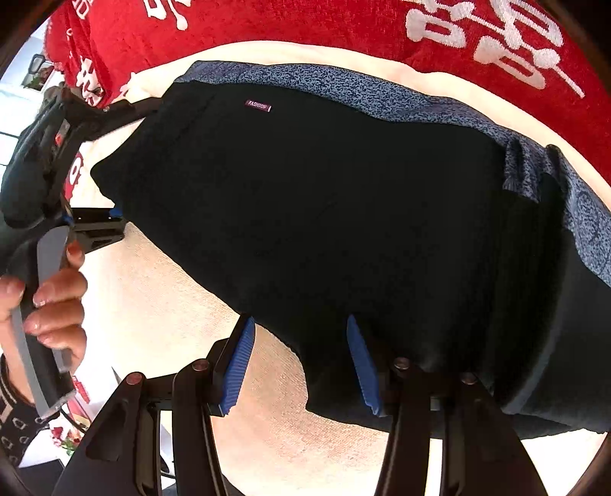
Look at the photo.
Operator: What's the distance from my viewpoint to the point at (224, 152) (m)? Leave out the unit.
Robot: 0.168
Operator: Pick the nearer of the point at (480, 137) and the point at (124, 140).
Robot: point at (480, 137)
Operator: How far off is the point at (366, 295) from whoever took this picture (m)? Leave out the unit.
Robot: 0.126
Operator: Could you estimate how far the point at (261, 230) is from the camera (m)? Leave out the unit.
Robot: 0.150
Operator: How far is the point at (224, 152) located from the point at (124, 140) (m)? Leave out the unit.
Robot: 0.214
Operator: The point at (480, 137) and the point at (320, 446): distance (m)? Leave out the unit.
Robot: 0.244
